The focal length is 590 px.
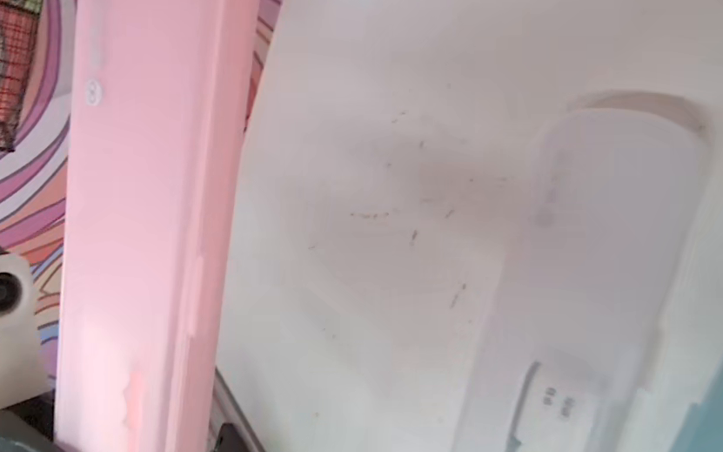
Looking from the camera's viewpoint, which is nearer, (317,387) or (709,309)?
(709,309)

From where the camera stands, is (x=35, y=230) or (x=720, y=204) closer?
(x=720, y=204)

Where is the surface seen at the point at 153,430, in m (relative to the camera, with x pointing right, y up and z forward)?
(-0.072, -0.066, 0.194)

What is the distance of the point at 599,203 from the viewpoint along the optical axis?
1.081 feet

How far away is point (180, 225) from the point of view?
178mm

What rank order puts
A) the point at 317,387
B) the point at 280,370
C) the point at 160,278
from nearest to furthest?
1. the point at 160,278
2. the point at 317,387
3. the point at 280,370

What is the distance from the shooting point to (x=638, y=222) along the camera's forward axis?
12.41 inches

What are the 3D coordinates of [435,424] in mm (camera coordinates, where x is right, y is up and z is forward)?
(41, -115, 393)

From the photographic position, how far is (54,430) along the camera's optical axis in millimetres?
230

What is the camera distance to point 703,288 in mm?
294

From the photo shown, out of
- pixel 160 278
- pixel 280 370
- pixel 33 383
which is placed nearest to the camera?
pixel 160 278

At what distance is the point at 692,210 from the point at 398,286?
18.8 centimetres

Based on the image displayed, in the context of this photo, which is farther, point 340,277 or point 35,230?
point 35,230

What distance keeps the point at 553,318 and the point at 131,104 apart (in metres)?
0.248

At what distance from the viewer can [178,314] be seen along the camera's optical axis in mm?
185

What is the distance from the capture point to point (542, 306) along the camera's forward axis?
1.141ft

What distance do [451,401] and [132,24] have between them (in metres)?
0.291

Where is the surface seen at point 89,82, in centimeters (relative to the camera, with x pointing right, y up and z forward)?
(-9.8, 4.8, 19.3)

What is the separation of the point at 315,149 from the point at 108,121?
1.228ft

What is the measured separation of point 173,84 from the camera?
0.572ft

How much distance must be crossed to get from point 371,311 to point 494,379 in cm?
11.9

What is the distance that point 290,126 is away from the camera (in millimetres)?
607

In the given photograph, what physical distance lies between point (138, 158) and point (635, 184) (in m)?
0.239
